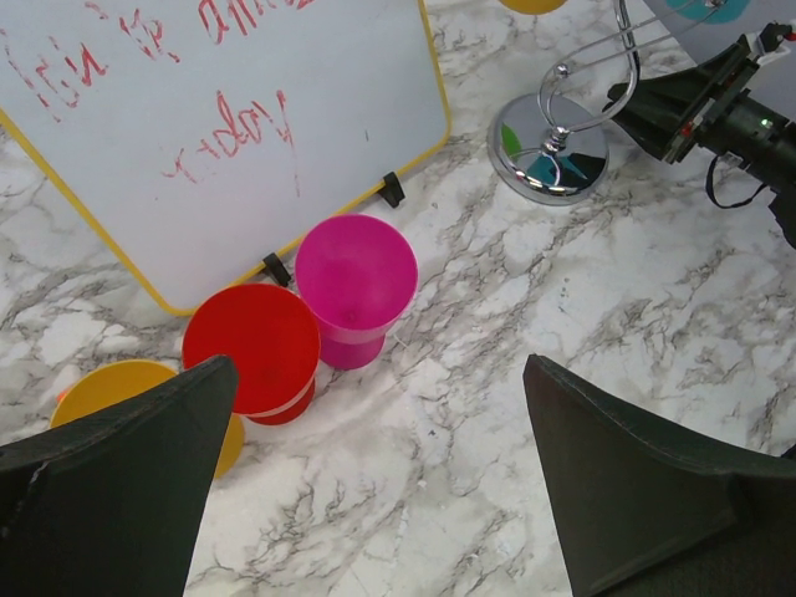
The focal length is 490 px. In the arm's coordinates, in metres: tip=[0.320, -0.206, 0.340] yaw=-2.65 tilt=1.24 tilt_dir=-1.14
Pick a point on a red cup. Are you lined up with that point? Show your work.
Red cup: at (258, 323)
Going straight down, the gripper lands at: (339, 448)
Offset right in the image ≈ -0.064 m
Offset up in the image ≈ 0.073 m
Image right, in the arm's axes = (cos(yaw), sin(yaw)) = (cos(-2.65), sin(-2.65)) = (-0.882, -0.472)
Image up, in the arm's axes = (-sin(yaw), cos(yaw)) = (0.472, -0.882)
Move = offset right × image right + offset up × image up = -0.064 × (-0.882, -0.472) + 0.073 × (0.472, -0.882) = (0.091, -0.034) m
Goal = tip + move = (0.320, -0.206) + (0.091, -0.034) = (0.411, -0.240) m
Distance to move = √(0.091² + (-0.034)²) = 0.097 m
Lined up (within 0.02 m)? 0.097 ≥ 0.02, so no
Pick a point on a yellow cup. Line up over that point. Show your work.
Yellow cup: at (122, 379)
Going straight down, the gripper lands at: (339, 448)
Offset right in the image ≈ -0.136 m
Offset up in the image ≈ 0.025 m
Image right, in the arm's axes = (cos(yaw), sin(yaw)) = (cos(-2.65), sin(-2.65)) = (-0.882, -0.472)
Image up, in the arm's axes = (-sin(yaw), cos(yaw)) = (0.472, -0.882)
Move = offset right × image right + offset up × image up = -0.136 × (-0.882, -0.472) + 0.025 × (0.472, -0.882) = (0.132, 0.042) m
Goal = tip + move = (0.320, -0.206) + (0.132, 0.042) = (0.452, -0.164) m
Distance to move = √(0.132² + 0.042²) = 0.139 m
Lined up to begin with (within 0.02 m)? 0.139 ≥ 0.02, so no
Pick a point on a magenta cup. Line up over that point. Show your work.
Magenta cup: at (355, 261)
Going straight down, the gripper lands at: (339, 448)
Offset right in the image ≈ 0.002 m
Offset up in the image ≈ 0.136 m
Image right, in the arm's axes = (cos(yaw), sin(yaw)) = (cos(-2.65), sin(-2.65)) = (-0.882, -0.472)
Image up, in the arm's axes = (-sin(yaw), cos(yaw)) = (0.472, -0.882)
Move = offset right × image right + offset up × image up = 0.002 × (-0.882, -0.472) + 0.136 × (0.472, -0.882) = (0.062, -0.121) m
Goal = tip + move = (0.320, -0.206) + (0.062, -0.121) = (0.382, -0.327) m
Distance to move = √(0.062² + (-0.121)²) = 0.136 m
Lined up to begin with (within 0.02 m)? 0.136 ≥ 0.02, so no
